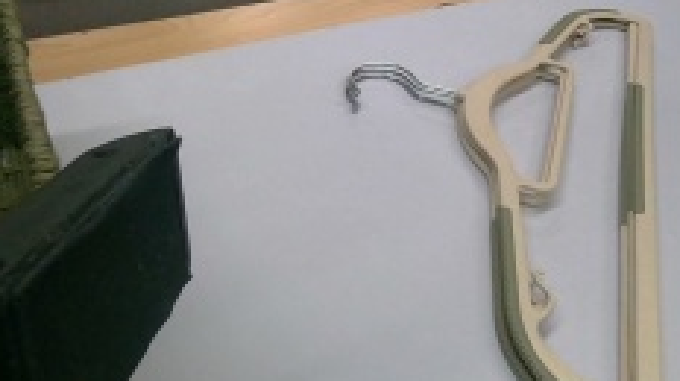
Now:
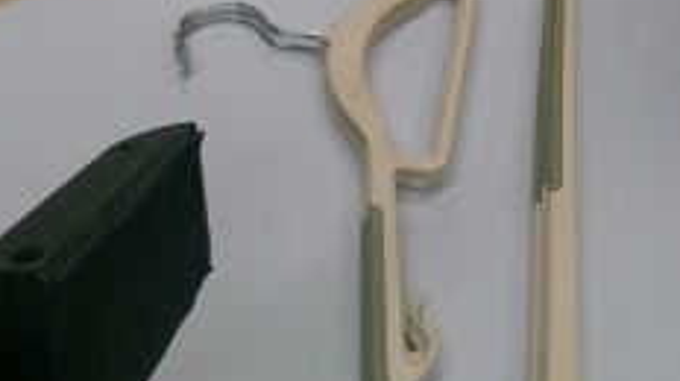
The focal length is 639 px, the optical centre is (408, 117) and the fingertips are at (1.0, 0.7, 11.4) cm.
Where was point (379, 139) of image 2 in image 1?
[505, 165]
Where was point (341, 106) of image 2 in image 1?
[475, 142]
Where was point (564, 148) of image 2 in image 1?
[645, 186]
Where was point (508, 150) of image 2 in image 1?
[600, 187]
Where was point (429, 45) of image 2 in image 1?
[536, 110]
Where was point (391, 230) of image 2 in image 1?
[518, 223]
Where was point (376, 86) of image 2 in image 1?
[499, 132]
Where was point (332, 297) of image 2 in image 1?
[473, 265]
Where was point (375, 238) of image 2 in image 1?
[506, 227]
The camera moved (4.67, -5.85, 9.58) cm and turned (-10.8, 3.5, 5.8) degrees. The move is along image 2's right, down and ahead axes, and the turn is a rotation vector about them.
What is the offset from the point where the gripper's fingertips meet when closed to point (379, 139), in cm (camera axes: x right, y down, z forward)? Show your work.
Match in image 1: (505, 165)
Lens distortion: small
With the camera's turn undone = (505, 165) rotated by (10.8, -3.5, -5.8) degrees = (464, 36)
Shift in y = 36 - 139 = -103 px
Pixels from centre = 36 - 117 = -81 px
Depth = (focal length * move down - pixels from centre * move ahead) / shift = (639 * (-5.85) - (-81) * 9.58) / (-103) = (-3738.15 - (-775.98)) / (-103) = -2962.17 / (-103) = 28.8 cm
Right of the camera = (x - centre x) * depth / focal length = (379 - 408) * 28.8 / 639 = -1.3 cm
Down from the camera = (y - centre y) * depth / focal length = (139 - 117) * 28.8 / 639 = 1.0 cm
Offset = (right, down, depth) - fingertips = (-1.3, 1.0, 28.8) - (1.0, 0.7, 11.4) = (-2.3, 0.3, 17.4) cm
Would closing now pinch that exact spot? no
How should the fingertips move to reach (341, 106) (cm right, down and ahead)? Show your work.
Match in image 1: (475, 142)
Lens distortion: small
With the camera's turn undone = (475, 142) rotated by (10.8, -3.5, -5.8) degrees = (432, 16)
Shift in x = 432 - 341 = 91 px
Pixels from centre = 432 - 408 = 24 px
Depth = (focal length * move right - pixels from centre * move ahead) / shift = (639 * 4.67 - 24 * 9.58) / 91 = (2984.13 - 229.92) / 91 = 2754.21 / 91 = 30.3 cm
Right of the camera = (x - centre x) * depth / focal length = (341 - 408) * 30.3 / 639 = -3.2 cm
Down from the camera = (y - centre y) * depth / focal length = (106 - 117) * 30.3 / 639 = -0.5 cm
Offset = (right, down, depth) - fingertips = (-3.2, -0.5, 30.3) - (1.0, 0.7, 11.4) = (-4.2, -1.2, 18.9) cm
Would closing now pinch that exact spot? no
